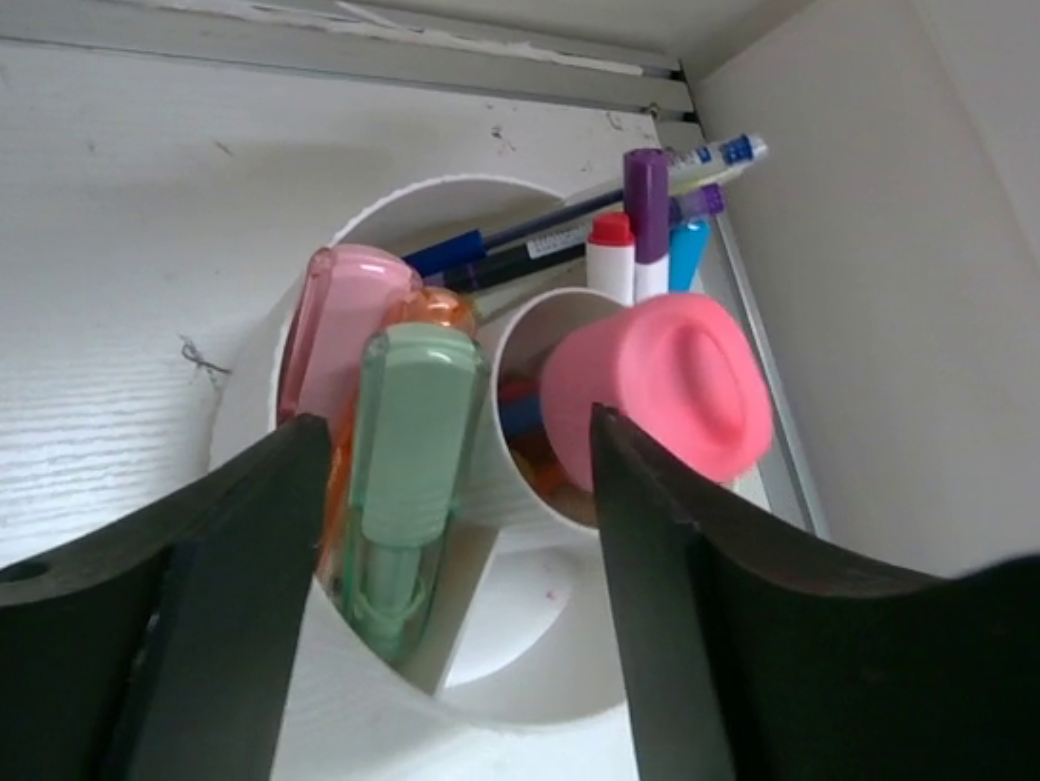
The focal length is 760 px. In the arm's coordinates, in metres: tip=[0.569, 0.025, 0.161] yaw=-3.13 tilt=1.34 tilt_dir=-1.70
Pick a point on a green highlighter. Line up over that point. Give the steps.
Green highlighter: pixel (410, 460)
Where the gripper would land: (443, 435)
Gap right in the image ≈ -0.005 m
Gap up in the image ≈ -0.004 m
Image right, in the arm's axes = (cos(yaw), sin(yaw)) = (cos(-3.13), sin(-3.13)) = (-1.000, -0.012)
Image up, in the arm's axes = (-sin(yaw), cos(yaw)) = (0.012, -1.000)
Move = gap right × image right + gap up × image up = -0.005 × (-1.000, -0.012) + (-0.004) × (0.012, -1.000) = (0.005, 0.004) m
Target = tip + move = (0.569, 0.025) + (0.005, 0.004) = (0.574, 0.029) m
Length of the move = √(0.005² + 0.004²) = 0.006 m
Already lined up (within 0.02 m)? 0.006 < 0.02, so yes
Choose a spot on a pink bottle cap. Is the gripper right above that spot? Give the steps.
Pink bottle cap: pixel (663, 387)
Where the gripper would land: (443, 435)
Gap right in the image ≈ 0.034 m
Gap up in the image ≈ 0.008 m
Image right, in the arm's axes = (cos(yaw), sin(yaw)) = (cos(-3.13), sin(-3.13)) = (-1.000, -0.012)
Image up, in the arm's axes = (-sin(yaw), cos(yaw)) = (0.012, -1.000)
Move = gap right × image right + gap up × image up = 0.034 × (-1.000, -0.012) + 0.008 × (0.012, -1.000) = (-0.034, -0.008) m
Target = tip + move = (0.569, 0.025) + (-0.034, -0.008) = (0.535, 0.017) m
Length of the move = √((-0.034)² + (-0.008)²) = 0.035 m
Lined up (within 0.02 m)? 0.035 ≥ 0.02, so no
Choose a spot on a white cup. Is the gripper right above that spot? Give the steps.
White cup: pixel (427, 187)
Where the gripper would land: (443, 435)
Gap right in the image ≈ 0.005 m (measured parallel to the ground, though from here the point appears left of the landing spot)
Gap up in the image ≈ 0.077 m
Image right, in the arm's axes = (cos(yaw), sin(yaw)) = (cos(-3.13), sin(-3.13)) = (-1.000, -0.012)
Image up, in the arm's axes = (-sin(yaw), cos(yaw)) = (0.012, -1.000)
Move = gap right × image right + gap up × image up = 0.005 × (-1.000, -0.012) + 0.077 × (0.012, -1.000) = (-0.004, -0.077) m
Target = tip + move = (0.569, 0.025) + (-0.004, -0.077) = (0.565, -0.052) m
Length of the move = √((-0.004)² + (-0.077)²) = 0.077 m
Lined up (within 0.02 m)? 0.077 ≥ 0.02, so no
